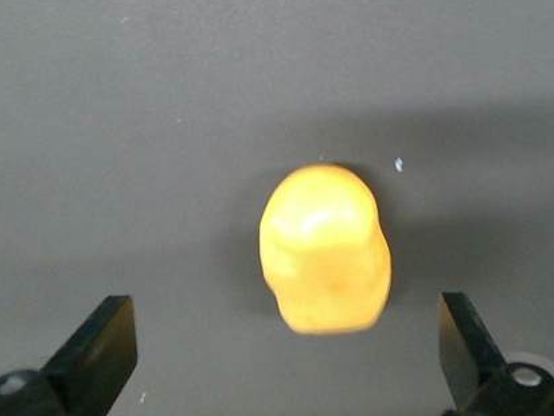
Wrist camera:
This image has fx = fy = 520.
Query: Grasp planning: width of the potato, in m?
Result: Approx. 0.057 m
